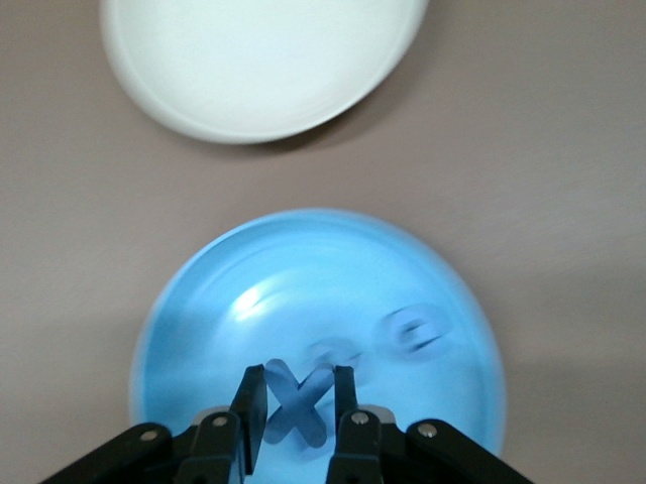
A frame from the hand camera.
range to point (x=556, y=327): 212 mm
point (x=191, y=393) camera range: 228 mm
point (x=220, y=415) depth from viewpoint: 117 mm
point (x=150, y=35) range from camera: 259 mm
